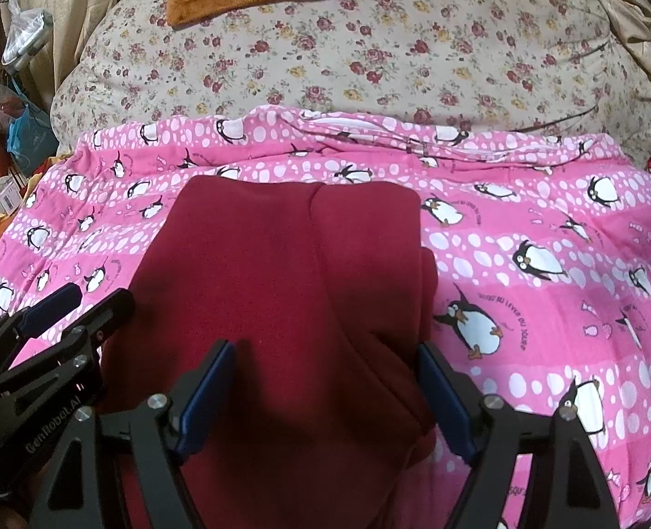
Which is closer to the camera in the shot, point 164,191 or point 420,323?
point 420,323

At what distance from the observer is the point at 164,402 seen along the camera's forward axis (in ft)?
0.213

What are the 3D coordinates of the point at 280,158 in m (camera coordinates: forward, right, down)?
(0.373, -0.064, -0.149)

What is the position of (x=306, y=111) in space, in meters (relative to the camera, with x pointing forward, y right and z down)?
(0.357, -0.027, -0.217)

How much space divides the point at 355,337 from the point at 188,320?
8.6cm

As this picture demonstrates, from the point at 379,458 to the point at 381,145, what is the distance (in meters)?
0.359

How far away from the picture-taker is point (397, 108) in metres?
0.327

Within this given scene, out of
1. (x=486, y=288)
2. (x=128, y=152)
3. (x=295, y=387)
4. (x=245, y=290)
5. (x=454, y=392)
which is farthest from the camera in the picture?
(x=128, y=152)

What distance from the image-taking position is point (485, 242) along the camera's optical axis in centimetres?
22.5

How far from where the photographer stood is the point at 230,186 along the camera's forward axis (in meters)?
0.197

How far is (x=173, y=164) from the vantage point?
0.417 metres

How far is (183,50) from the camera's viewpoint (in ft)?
1.184

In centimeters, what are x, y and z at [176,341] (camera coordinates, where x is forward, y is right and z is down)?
(12.5, -7.5, 3.9)

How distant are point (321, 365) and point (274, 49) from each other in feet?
1.509

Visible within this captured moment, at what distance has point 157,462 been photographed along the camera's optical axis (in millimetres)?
44

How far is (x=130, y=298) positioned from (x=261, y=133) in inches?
12.26

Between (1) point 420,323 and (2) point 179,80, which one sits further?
(2) point 179,80

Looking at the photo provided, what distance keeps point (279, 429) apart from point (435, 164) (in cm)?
35.4

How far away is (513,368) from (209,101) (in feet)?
1.710

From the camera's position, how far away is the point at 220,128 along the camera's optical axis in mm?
359

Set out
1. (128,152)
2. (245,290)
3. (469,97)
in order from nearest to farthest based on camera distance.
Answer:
(245,290), (469,97), (128,152)

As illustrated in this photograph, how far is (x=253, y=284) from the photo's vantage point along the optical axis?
13.8 cm

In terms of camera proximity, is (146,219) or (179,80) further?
(179,80)
